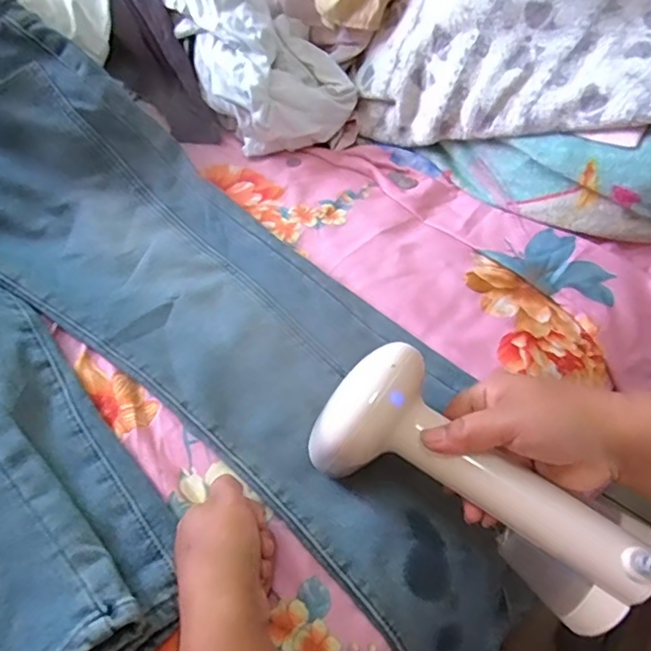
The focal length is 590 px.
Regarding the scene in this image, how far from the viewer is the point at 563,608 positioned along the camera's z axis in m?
0.383

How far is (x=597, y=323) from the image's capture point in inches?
22.12

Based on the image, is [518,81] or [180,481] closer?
[180,481]

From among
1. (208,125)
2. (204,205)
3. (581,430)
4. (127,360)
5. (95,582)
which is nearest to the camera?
(581,430)

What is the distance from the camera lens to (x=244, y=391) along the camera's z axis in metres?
0.511

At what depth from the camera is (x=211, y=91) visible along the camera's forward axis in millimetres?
721

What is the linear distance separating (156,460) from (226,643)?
0.185 m

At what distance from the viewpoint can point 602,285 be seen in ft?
1.915

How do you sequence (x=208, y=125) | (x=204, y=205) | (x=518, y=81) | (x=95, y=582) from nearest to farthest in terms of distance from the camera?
(x=95, y=582) < (x=518, y=81) < (x=204, y=205) < (x=208, y=125)

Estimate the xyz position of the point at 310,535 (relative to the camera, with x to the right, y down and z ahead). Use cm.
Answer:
(-1.1, 15.7, 43.7)

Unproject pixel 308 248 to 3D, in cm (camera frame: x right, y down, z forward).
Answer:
(-1.8, -8.2, 62.5)

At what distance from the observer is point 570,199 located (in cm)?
59.4

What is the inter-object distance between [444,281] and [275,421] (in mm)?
220

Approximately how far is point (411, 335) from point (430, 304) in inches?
1.57

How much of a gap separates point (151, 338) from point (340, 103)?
38.3 cm

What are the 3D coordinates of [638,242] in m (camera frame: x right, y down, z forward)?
(0.319, -0.084, 0.586)

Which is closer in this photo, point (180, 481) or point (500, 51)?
point (180, 481)

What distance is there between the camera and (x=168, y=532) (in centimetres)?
43.6

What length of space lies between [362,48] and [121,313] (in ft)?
1.504

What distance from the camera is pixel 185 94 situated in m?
0.770

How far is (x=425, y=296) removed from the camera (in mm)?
569

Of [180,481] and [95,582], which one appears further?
[180,481]

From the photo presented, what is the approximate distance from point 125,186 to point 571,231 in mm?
506
